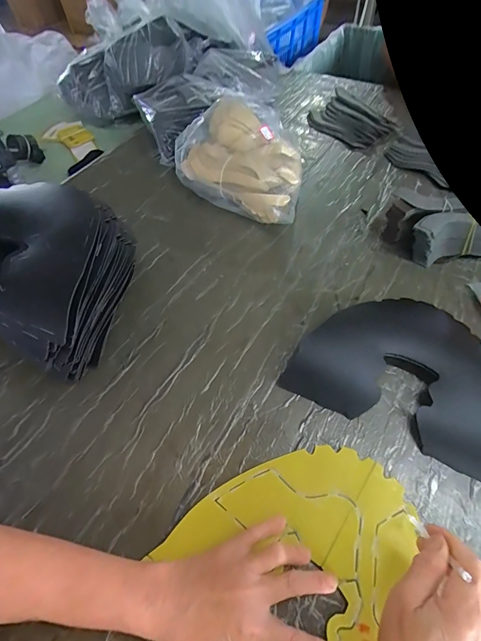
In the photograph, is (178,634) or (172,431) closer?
(178,634)

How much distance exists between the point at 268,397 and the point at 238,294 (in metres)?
0.170

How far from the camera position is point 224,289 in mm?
521

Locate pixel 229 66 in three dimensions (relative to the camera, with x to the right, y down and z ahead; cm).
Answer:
(-2.5, -57.7, 75.6)

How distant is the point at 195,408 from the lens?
0.417 meters

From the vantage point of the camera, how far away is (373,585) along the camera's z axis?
0.309 metres

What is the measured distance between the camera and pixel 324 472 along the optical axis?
367 millimetres

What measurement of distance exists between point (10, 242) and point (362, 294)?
47.7 centimetres

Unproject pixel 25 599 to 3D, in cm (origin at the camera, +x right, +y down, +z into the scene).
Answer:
(-16.5, 21.3, 25.5)

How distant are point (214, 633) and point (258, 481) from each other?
0.129 m

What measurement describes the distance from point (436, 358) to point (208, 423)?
0.298 m

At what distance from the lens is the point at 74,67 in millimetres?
838

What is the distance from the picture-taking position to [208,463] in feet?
1.247

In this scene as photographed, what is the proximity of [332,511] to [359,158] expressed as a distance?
654 millimetres

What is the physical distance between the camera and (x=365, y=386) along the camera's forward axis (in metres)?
0.413

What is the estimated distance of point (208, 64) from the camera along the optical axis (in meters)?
0.749

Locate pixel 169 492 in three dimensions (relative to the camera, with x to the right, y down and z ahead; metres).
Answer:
(-0.077, 0.188, 0.364)

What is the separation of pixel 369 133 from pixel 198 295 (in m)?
0.531

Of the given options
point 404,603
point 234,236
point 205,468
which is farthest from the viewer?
point 234,236

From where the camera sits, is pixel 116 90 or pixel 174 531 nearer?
pixel 174 531

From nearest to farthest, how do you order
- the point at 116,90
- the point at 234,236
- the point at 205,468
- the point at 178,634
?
1. the point at 178,634
2. the point at 205,468
3. the point at 234,236
4. the point at 116,90

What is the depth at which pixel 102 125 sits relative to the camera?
86.5cm

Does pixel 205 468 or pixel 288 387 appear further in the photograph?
pixel 288 387
